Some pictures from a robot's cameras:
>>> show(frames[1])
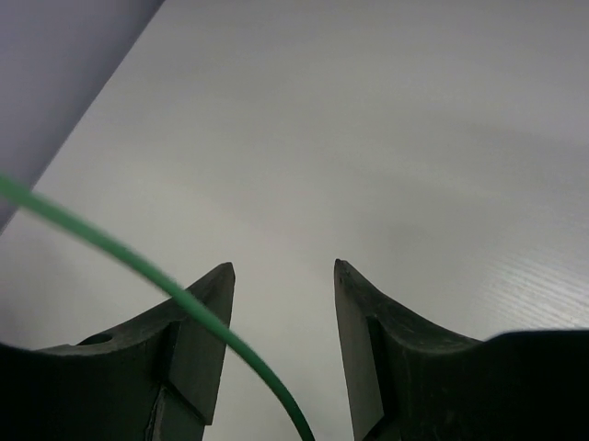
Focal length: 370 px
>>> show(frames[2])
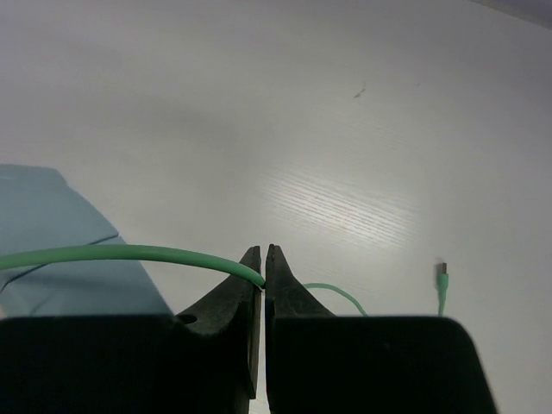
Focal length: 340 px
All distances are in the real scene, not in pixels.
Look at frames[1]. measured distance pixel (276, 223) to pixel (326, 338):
0.115 m.
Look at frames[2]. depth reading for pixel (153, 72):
0.409 m.
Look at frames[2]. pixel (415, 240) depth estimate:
0.398 m.
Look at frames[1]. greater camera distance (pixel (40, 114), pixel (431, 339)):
Pixel (40, 114).
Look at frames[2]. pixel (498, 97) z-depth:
0.438 m.
